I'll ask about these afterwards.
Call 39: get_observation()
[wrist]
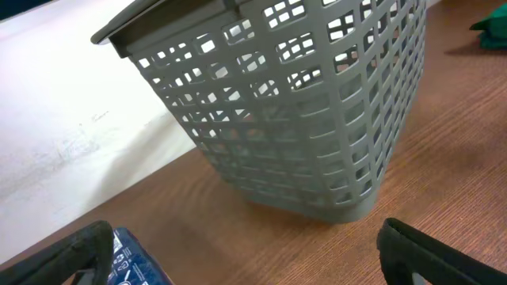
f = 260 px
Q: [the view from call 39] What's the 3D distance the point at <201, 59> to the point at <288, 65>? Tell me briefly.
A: They're about 7.4 cm apart.
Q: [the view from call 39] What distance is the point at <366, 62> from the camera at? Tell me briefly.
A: 19.2 cm, roughly.
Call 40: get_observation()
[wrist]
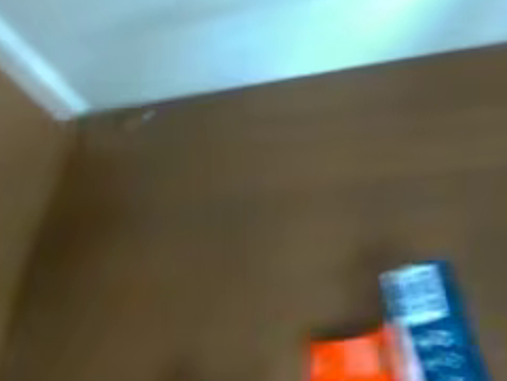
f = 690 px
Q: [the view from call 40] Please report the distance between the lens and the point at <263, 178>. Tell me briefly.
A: Somewhere near 75.4 cm.
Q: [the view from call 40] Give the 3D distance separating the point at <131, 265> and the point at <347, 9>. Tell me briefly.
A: It comes to 36.1 cm.
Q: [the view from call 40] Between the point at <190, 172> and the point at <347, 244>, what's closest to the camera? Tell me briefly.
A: It's the point at <347, 244>.
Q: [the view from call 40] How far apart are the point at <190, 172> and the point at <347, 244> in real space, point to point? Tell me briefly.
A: Approximately 22.5 cm.
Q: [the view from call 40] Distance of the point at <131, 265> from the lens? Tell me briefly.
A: That's 77.0 cm.
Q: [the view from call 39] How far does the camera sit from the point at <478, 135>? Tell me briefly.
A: Roughly 32.5 cm.
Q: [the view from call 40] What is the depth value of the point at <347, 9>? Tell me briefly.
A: Somewhere near 70.2 cm.
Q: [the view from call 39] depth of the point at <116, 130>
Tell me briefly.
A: That's 55.4 cm.
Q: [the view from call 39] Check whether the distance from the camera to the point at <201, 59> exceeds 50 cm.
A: No
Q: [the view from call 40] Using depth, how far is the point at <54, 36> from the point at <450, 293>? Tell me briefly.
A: The distance is about 55.7 cm.
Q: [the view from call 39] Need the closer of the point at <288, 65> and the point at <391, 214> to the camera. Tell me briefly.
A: That would be the point at <288, 65>.
